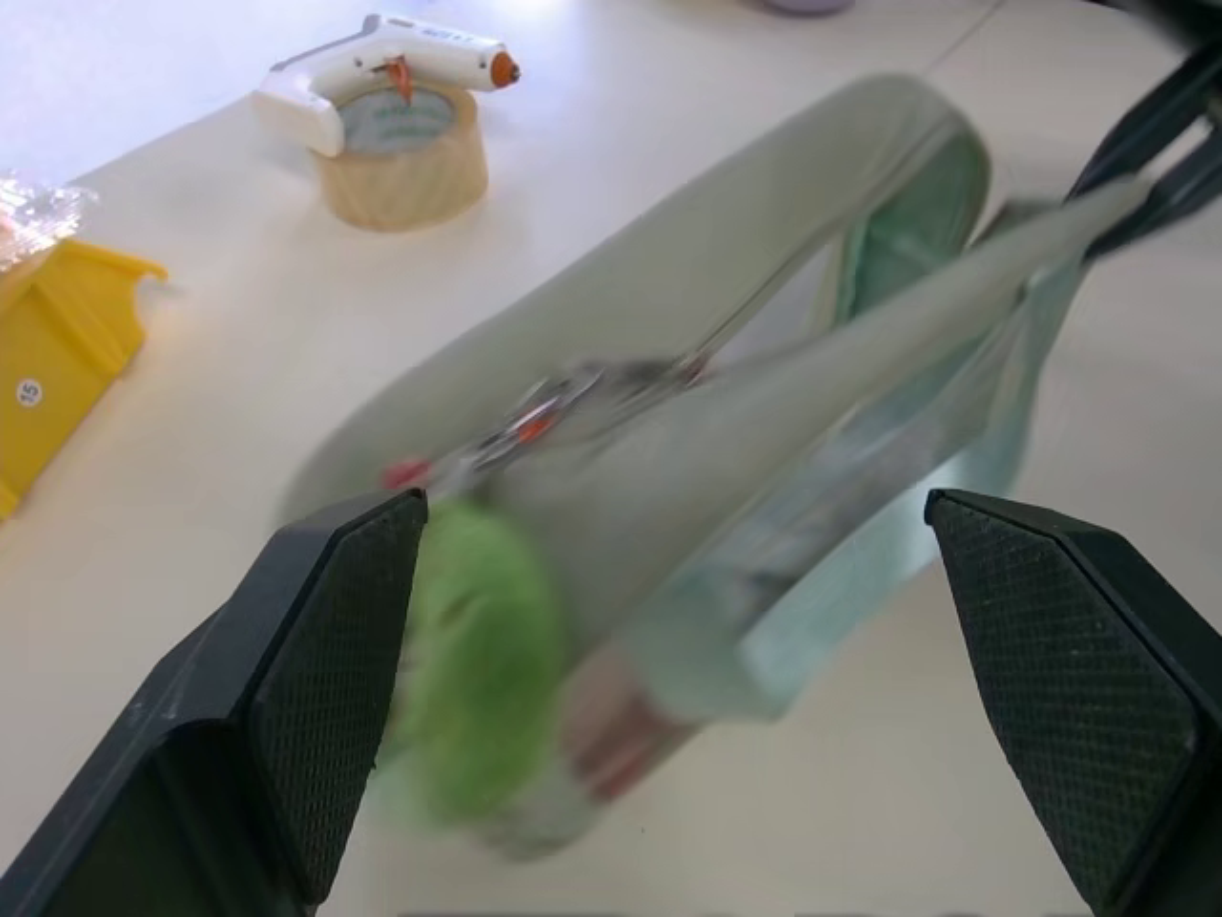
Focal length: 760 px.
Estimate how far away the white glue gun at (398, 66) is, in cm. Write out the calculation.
Actual size: about 12.6 cm
Endpoints: (263, 121), (474, 36)
Size in pixels = sqrt((474 - 263)^2 + (121 - 36)^2) = 227 px
Depth = focal length * actual size / size in pixels = 760 * 12.6 / 227 = 42.2 cm
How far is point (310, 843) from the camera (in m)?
0.066
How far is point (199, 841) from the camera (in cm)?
5.7
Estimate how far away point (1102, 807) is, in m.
0.068
